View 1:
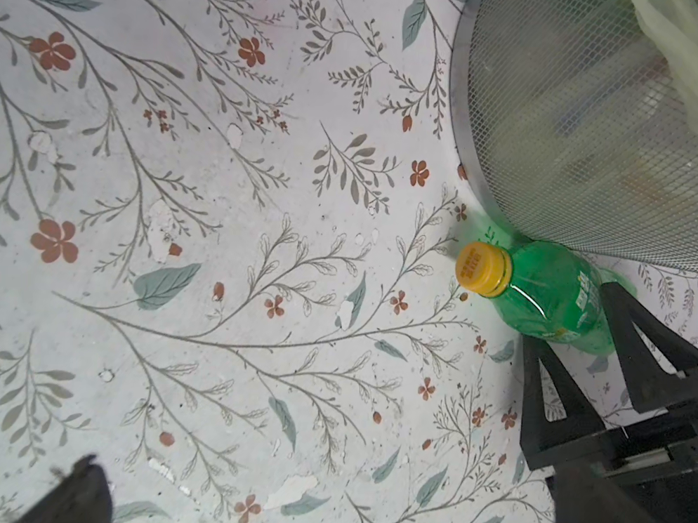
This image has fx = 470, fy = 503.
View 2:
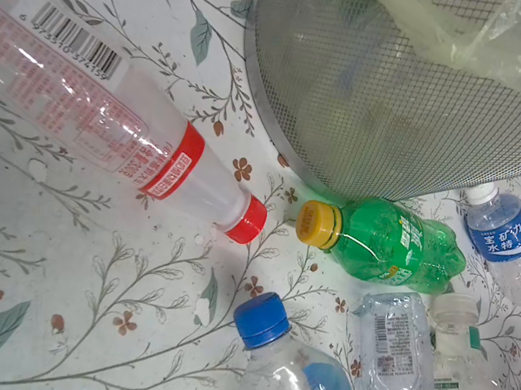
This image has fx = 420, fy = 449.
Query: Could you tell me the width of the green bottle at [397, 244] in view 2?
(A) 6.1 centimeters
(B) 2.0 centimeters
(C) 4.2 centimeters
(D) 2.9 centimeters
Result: A
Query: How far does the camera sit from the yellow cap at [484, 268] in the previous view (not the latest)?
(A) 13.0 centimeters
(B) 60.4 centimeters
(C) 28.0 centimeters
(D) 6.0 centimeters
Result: C
